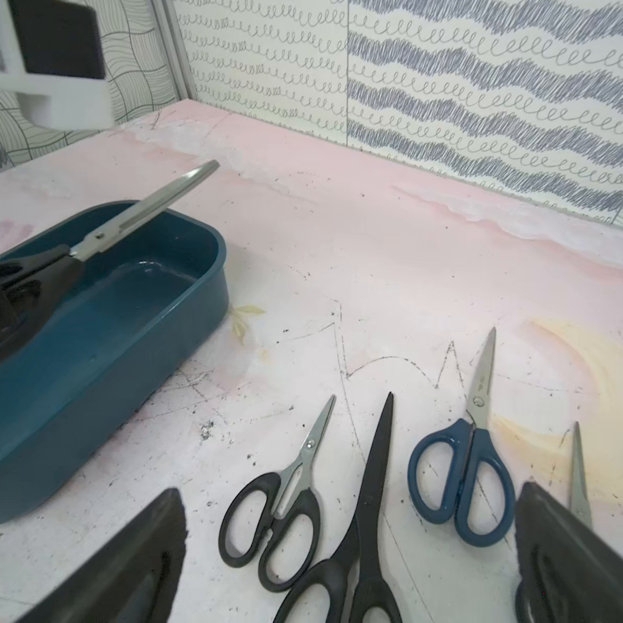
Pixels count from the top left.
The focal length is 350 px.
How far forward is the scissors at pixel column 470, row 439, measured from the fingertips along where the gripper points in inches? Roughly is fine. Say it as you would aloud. Five inches
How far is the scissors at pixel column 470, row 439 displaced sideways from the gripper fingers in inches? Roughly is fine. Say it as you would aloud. Three inches right
